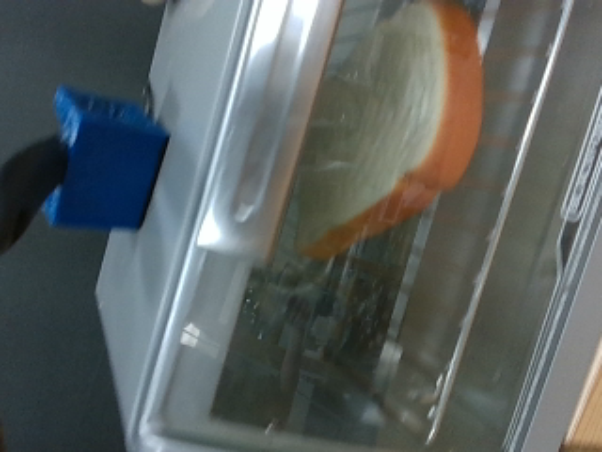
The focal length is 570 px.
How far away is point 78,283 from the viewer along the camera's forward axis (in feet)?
2.031

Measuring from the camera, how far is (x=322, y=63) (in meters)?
0.152

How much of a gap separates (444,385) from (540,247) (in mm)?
72

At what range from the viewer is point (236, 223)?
0.513 feet

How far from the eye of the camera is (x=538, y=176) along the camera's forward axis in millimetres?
234

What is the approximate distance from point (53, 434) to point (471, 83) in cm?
65.7

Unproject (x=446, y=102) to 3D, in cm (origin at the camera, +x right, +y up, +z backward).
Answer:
(5.9, 5.3, -25.1)

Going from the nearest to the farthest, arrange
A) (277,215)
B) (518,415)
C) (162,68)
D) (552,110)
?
(277,215) → (552,110) → (518,415) → (162,68)

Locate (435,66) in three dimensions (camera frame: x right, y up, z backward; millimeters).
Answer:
(55, 70, -255)

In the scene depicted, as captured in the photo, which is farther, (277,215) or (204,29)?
(204,29)

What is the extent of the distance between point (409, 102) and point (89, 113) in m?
0.140

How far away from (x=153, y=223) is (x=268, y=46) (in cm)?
13.3

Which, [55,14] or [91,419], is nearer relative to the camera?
[55,14]

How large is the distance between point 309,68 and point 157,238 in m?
0.123

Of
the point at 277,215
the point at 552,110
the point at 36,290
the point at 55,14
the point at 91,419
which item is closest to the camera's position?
the point at 277,215

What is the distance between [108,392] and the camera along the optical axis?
2.256 ft

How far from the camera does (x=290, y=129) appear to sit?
0.502ft

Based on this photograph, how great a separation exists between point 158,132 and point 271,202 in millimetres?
126

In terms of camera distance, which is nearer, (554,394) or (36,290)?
(554,394)

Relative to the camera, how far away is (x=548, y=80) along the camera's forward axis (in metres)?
0.229

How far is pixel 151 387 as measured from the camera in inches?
8.32

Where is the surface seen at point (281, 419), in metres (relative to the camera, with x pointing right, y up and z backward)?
(-0.012, -0.077, -0.228)

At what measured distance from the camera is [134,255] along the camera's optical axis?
28.2 cm
